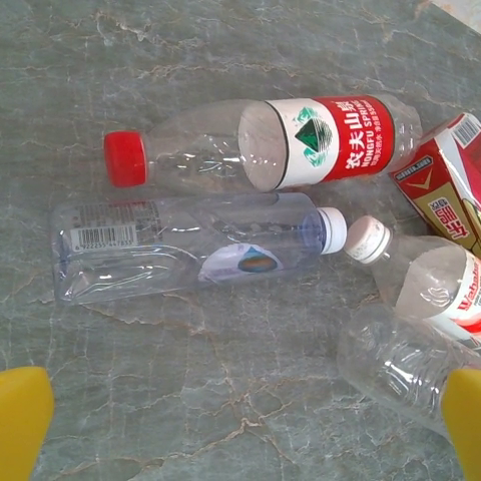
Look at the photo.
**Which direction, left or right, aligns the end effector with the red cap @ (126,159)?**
Left.

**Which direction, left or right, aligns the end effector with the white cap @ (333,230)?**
Right.

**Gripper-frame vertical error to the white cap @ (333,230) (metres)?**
0.035 m down.

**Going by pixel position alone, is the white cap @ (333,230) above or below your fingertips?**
Above.

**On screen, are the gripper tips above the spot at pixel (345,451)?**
Yes.

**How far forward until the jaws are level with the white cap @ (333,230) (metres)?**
Approximately 0.169 m.

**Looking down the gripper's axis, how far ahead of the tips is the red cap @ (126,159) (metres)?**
Approximately 0.145 m.

